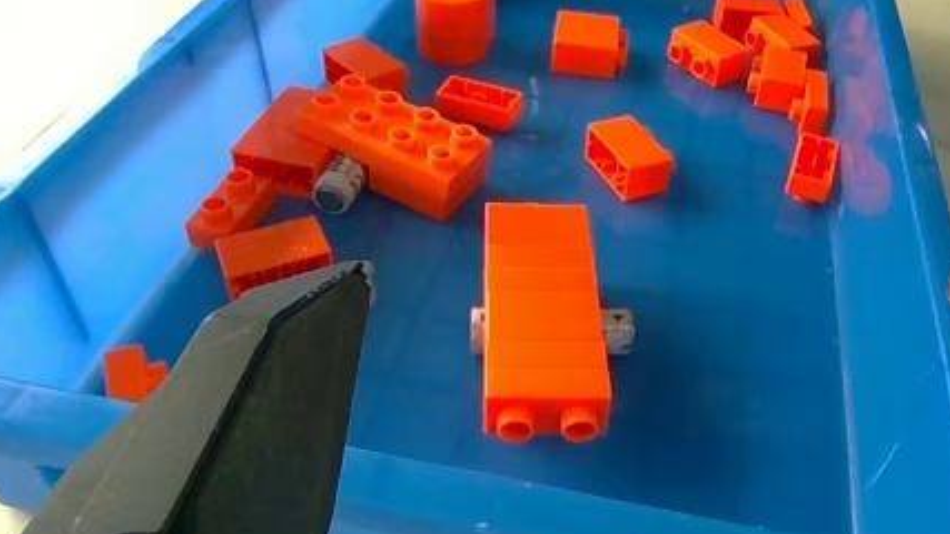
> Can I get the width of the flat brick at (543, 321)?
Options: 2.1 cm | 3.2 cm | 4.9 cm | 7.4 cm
3.2 cm
